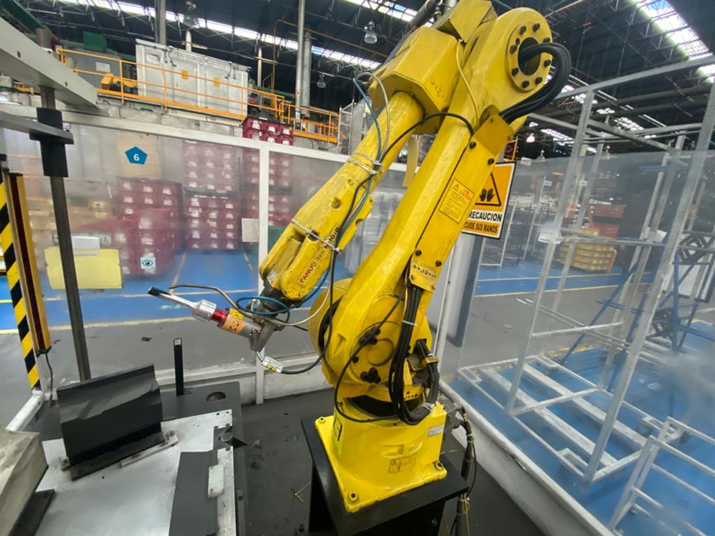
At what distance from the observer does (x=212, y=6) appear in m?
9.61

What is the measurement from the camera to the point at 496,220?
230 centimetres

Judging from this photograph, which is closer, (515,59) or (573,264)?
(515,59)

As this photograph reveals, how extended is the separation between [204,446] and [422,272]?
1517mm

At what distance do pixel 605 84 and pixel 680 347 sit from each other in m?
1.95

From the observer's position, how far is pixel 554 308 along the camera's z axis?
322 cm

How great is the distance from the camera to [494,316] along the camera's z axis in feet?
10.3

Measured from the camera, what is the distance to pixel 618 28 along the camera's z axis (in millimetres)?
7480

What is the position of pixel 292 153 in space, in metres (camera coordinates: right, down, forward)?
(-0.57, -1.01, 2.57)

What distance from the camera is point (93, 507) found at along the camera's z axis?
122 cm

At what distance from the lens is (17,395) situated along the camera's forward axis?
271 cm

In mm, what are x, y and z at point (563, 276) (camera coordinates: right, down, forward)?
(2106, 82, 2965)

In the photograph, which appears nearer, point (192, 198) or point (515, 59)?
point (515, 59)

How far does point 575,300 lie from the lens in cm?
320

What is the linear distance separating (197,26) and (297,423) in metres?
12.0

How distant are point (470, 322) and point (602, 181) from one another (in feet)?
5.61

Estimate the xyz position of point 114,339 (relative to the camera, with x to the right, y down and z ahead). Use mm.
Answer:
(-2392, 706, 2857)

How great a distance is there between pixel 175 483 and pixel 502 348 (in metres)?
3.02

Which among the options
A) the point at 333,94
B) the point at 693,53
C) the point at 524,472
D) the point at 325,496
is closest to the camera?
the point at 325,496

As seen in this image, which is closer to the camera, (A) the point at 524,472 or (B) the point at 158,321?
(A) the point at 524,472

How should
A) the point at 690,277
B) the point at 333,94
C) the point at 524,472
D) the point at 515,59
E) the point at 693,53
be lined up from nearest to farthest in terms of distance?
the point at 515,59 → the point at 524,472 → the point at 690,277 → the point at 693,53 → the point at 333,94

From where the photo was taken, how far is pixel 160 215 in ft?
7.97

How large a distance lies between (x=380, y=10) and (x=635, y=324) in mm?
10488
